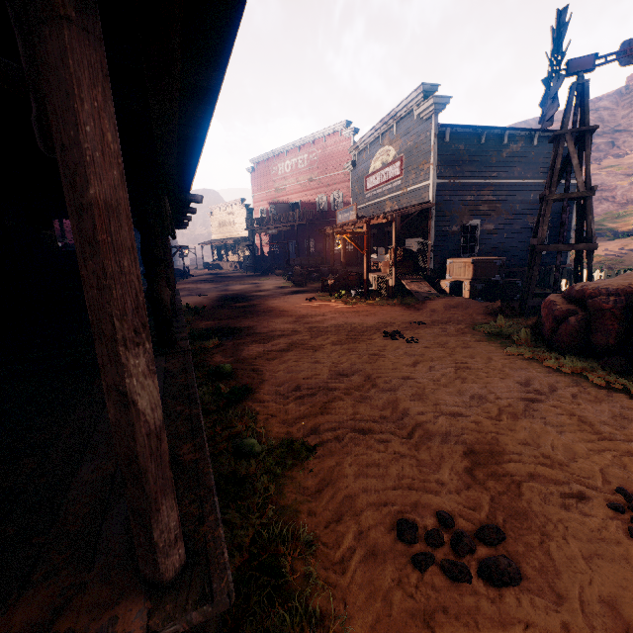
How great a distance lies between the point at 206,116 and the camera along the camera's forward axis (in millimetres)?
2768

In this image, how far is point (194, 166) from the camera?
438cm

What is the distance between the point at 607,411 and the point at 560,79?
8.61m

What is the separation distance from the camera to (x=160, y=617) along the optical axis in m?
1.36

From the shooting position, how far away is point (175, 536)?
1507 millimetres

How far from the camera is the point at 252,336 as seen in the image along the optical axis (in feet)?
30.5

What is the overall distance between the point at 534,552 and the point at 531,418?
236 cm

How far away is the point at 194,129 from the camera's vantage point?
121 inches

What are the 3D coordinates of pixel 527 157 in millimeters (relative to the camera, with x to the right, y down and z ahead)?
(9690, -7284, 14523)

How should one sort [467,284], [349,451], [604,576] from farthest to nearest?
[467,284], [349,451], [604,576]

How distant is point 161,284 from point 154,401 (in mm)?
4187

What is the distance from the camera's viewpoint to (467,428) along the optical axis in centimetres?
429

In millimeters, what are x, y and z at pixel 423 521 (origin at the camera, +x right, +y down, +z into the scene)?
(979, 1872, 2887)

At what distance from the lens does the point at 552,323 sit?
6.95 metres

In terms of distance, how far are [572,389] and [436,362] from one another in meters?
2.25

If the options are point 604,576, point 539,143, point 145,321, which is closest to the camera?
point 145,321

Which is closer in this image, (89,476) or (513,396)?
(89,476)

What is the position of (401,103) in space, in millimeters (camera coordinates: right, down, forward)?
(3962, -9986, 14828)

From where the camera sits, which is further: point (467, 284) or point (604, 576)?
point (467, 284)

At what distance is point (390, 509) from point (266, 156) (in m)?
38.4

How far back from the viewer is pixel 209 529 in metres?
1.77

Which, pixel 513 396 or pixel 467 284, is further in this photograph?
pixel 467 284

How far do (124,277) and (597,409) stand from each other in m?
6.10
